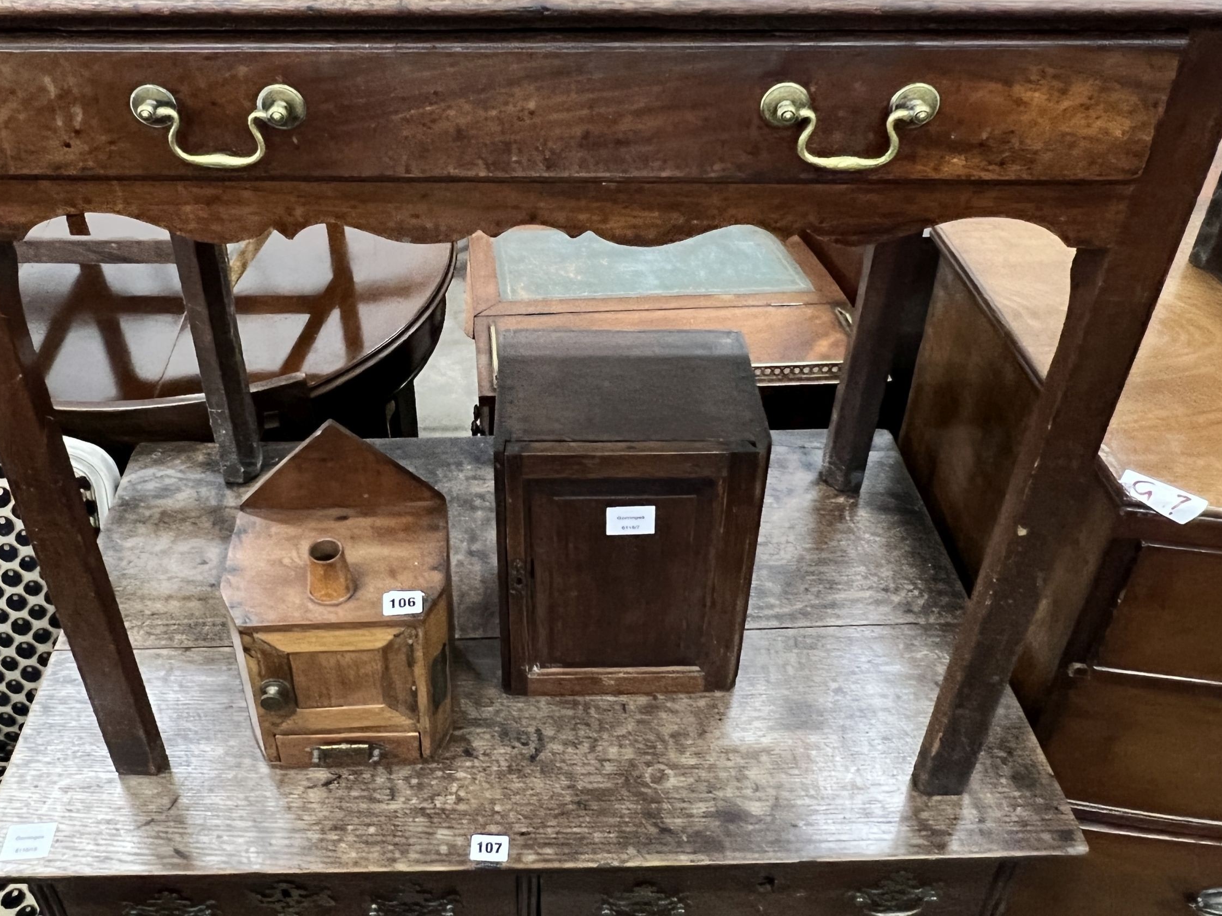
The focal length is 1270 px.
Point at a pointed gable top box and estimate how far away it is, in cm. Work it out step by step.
Pixel: (342, 605)
Edges: (329, 421), (352, 762)
Apparent size = √((352 − 329)² + (762 − 421)²) = 342 px
True size ≈ 26.2 cm
Depth = focal length × true size ÷ apparent size = 1270 × 26.2 ÷ 342 = 97.3 cm
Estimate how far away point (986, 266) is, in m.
1.121
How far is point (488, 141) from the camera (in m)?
0.718
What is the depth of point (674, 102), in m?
0.704
